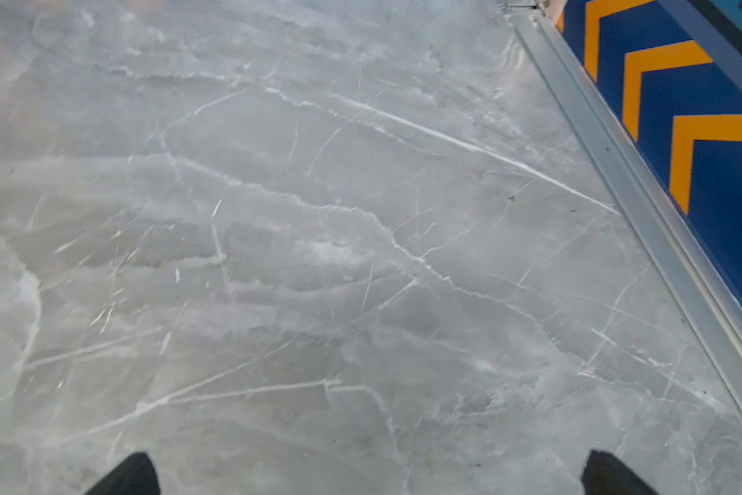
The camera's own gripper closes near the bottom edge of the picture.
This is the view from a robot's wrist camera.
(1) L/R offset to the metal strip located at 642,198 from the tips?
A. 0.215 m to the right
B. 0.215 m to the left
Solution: A
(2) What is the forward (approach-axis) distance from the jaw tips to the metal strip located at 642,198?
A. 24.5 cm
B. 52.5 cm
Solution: A
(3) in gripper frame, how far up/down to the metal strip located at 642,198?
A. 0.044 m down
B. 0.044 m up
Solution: A
